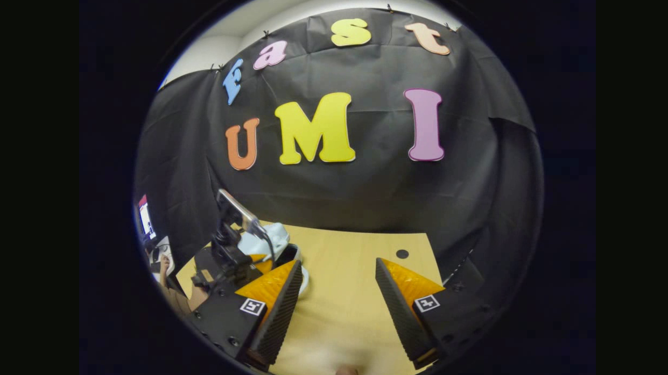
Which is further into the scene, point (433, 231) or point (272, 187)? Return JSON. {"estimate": "point (272, 187)"}
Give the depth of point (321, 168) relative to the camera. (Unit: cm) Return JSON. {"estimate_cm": 73.4}
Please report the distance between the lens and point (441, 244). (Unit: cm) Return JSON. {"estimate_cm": 70.0}
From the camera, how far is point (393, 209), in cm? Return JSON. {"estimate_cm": 70.9}
